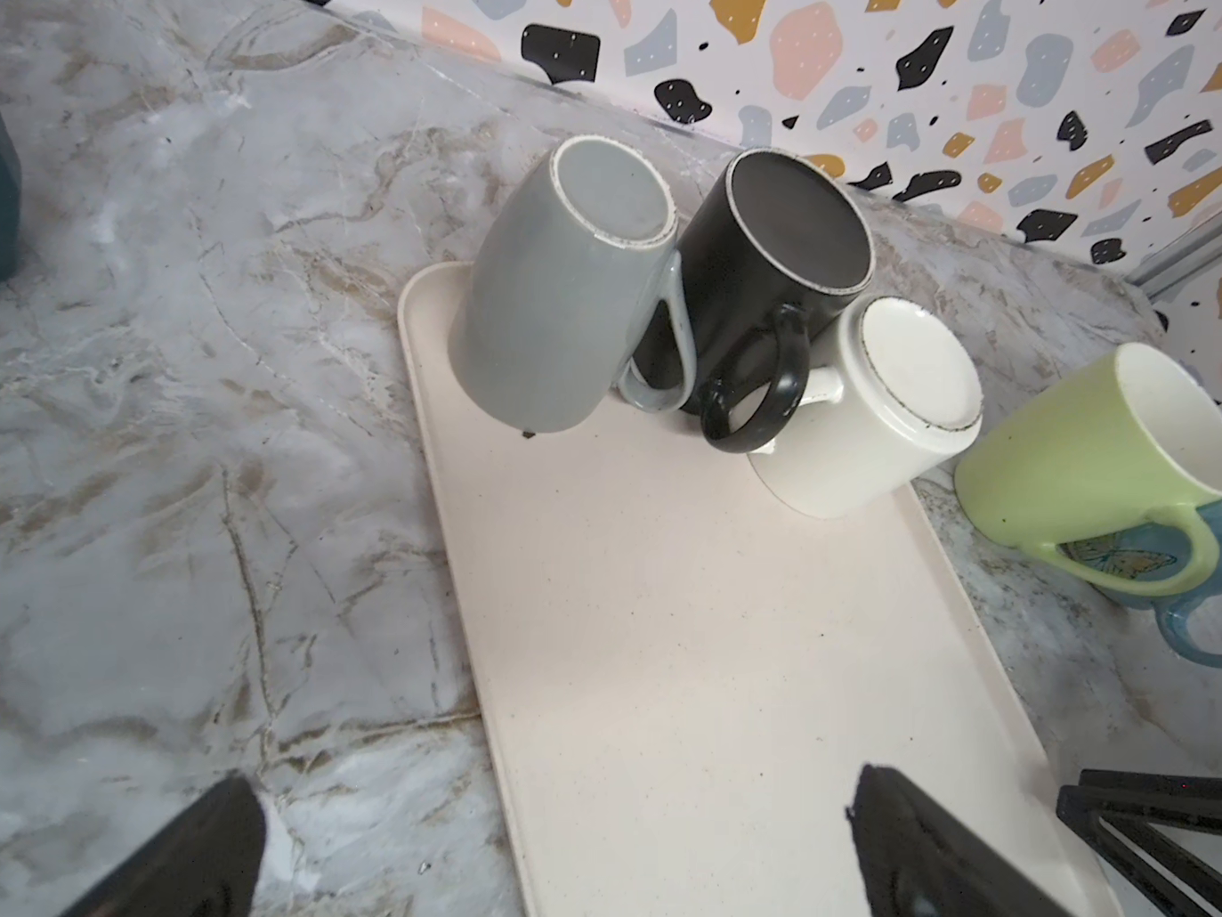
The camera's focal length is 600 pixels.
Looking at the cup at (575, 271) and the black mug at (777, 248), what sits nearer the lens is the cup.
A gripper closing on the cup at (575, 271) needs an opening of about three inches.
